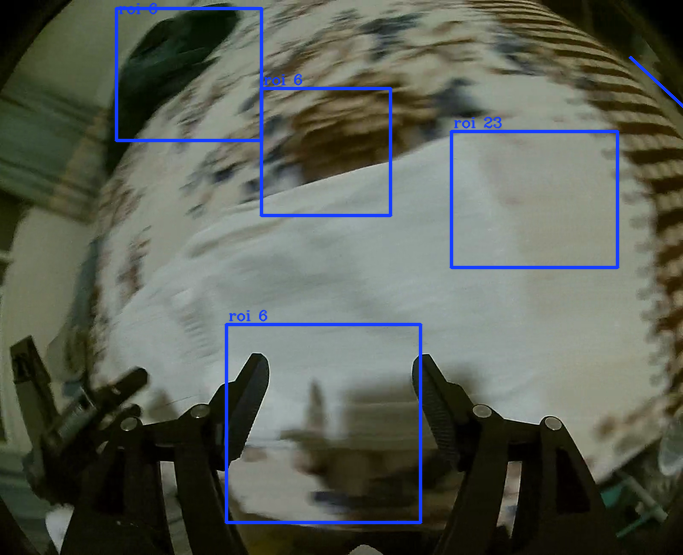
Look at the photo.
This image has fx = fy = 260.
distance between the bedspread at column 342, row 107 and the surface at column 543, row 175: 21.8 centimetres
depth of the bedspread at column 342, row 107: 24.3 centimetres
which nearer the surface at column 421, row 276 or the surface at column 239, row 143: The surface at column 421, row 276
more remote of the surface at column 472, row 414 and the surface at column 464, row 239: The surface at column 464, row 239
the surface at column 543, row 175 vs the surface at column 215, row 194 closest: The surface at column 543, row 175
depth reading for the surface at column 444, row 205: 18.0 centimetres
